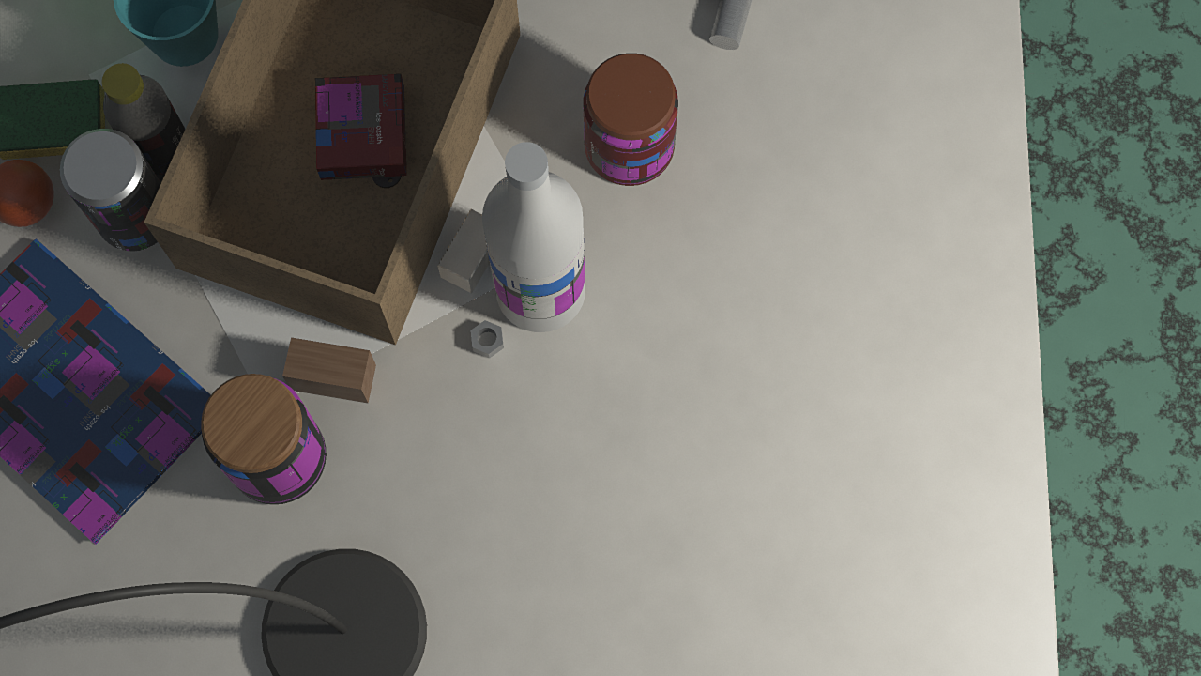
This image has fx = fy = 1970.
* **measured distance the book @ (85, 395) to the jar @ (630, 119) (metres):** 0.50
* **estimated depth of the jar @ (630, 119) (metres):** 1.58
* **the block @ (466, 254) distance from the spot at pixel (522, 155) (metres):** 0.27
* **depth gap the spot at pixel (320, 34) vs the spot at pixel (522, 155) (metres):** 0.35
